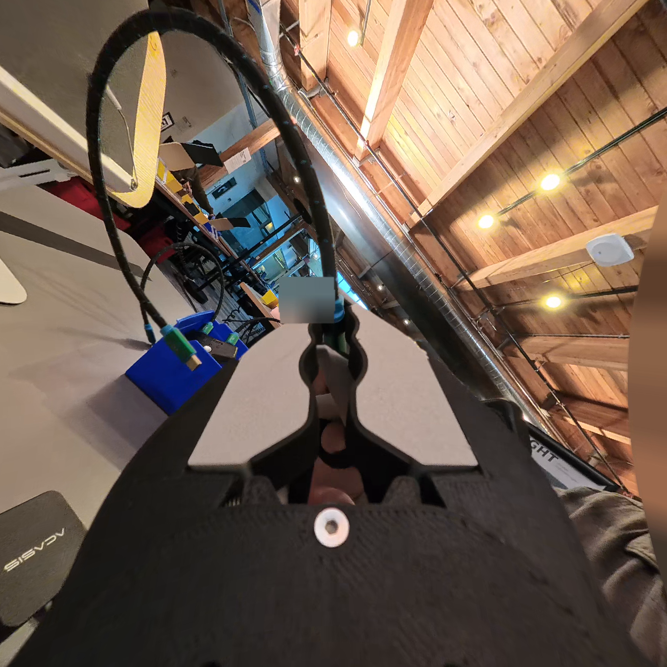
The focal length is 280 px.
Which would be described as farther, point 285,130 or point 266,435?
point 285,130

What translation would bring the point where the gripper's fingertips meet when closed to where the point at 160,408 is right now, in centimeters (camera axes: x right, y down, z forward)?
(-24.0, 11.5, 24.5)

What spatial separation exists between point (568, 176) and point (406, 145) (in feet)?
6.671

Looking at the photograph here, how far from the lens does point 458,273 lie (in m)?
4.407

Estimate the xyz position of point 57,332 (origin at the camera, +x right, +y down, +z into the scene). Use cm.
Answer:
(-32.3, -0.1, 32.7)

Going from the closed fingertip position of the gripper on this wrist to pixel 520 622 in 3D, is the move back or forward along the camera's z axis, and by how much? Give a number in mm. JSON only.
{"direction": "back", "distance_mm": 103}

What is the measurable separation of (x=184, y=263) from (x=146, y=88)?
150.92 inches

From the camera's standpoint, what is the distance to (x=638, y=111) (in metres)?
1.839

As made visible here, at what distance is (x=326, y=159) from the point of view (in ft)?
13.096

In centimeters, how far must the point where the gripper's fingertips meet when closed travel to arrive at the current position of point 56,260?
51.2

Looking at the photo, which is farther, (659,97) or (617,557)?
(659,97)

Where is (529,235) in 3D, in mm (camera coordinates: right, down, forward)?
(2184, -1095, 3111)

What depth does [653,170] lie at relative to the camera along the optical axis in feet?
6.469

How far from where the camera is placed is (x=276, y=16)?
3142 millimetres

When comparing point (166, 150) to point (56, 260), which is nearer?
point (56, 260)

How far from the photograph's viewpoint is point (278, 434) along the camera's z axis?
0.069 metres

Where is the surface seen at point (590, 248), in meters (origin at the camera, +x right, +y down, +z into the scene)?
(1.995, -0.660, 2.173)

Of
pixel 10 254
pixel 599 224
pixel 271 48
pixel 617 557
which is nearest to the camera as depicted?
pixel 617 557

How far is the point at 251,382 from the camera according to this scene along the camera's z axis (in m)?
0.084

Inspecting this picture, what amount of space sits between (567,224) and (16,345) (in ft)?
12.094

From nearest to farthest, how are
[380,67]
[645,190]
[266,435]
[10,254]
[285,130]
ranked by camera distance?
[266,435] < [285,130] < [10,254] < [645,190] < [380,67]

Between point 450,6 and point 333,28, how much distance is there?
5.870 feet

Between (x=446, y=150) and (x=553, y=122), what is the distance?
121.9 cm

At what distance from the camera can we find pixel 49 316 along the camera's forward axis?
1.092 ft

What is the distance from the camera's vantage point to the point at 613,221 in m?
2.380

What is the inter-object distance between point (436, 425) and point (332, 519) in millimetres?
35

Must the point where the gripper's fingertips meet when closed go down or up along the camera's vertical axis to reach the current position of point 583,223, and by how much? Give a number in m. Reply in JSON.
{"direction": "up", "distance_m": 1.000}
